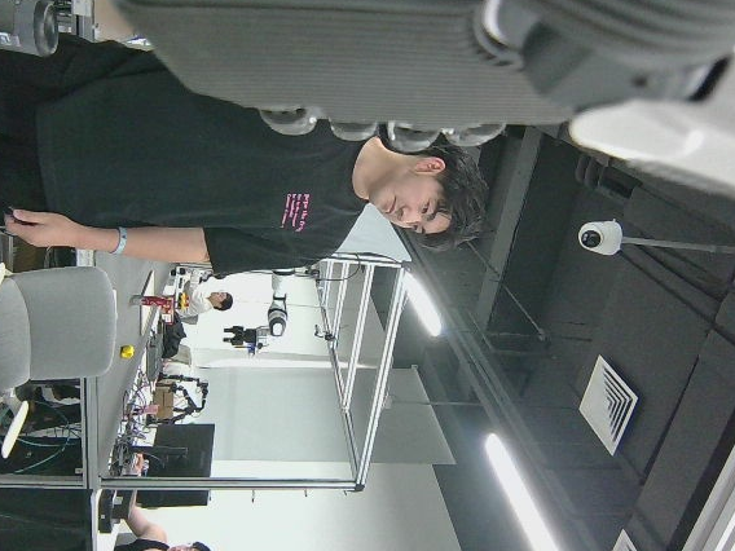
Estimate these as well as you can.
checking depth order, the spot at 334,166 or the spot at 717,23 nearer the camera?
The spot at 717,23 is nearer.
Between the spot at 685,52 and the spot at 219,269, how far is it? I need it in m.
That's roughly 1.329 meters.
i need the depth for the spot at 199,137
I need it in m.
Estimated at 1.160 meters.
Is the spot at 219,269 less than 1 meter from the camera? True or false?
False.
